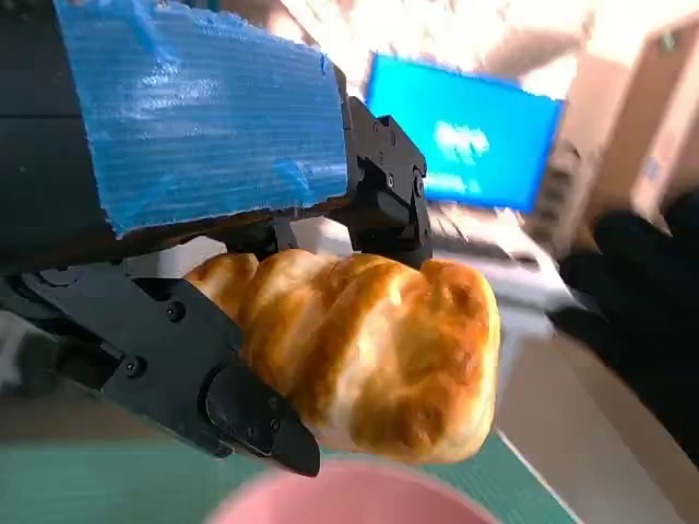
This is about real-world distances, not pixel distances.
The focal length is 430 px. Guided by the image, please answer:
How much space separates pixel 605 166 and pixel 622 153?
20.3 cm

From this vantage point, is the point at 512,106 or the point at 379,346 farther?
the point at 512,106

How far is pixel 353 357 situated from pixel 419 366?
0.018 meters

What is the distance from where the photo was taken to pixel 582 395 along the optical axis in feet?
7.319

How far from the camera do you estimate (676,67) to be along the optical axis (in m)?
3.178

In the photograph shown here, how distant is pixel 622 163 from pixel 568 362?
6.620 feet

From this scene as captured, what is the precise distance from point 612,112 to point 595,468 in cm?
337.0

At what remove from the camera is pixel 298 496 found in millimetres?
258

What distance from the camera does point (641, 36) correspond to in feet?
11.639

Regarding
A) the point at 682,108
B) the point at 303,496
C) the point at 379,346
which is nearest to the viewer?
the point at 379,346

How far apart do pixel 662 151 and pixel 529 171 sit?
2.655m

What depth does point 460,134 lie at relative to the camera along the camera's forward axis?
1.152m

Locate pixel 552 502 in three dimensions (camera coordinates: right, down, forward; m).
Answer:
(0.201, 0.235, 0.419)

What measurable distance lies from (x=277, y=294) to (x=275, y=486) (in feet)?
0.571

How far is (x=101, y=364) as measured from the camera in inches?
2.95

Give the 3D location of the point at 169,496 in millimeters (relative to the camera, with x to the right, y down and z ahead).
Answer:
(-141, 182, 334)

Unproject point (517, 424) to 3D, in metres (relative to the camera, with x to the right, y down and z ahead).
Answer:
(0.739, 0.697, 1.862)

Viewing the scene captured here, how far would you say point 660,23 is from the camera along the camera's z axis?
3450 mm

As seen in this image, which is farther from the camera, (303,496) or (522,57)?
(522,57)

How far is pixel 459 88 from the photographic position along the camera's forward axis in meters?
1.108

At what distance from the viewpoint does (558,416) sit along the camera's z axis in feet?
6.538

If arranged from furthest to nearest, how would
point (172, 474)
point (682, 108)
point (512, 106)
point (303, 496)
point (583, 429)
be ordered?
point (682, 108) → point (583, 429) → point (512, 106) → point (172, 474) → point (303, 496)

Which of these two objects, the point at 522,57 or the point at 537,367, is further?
the point at 522,57
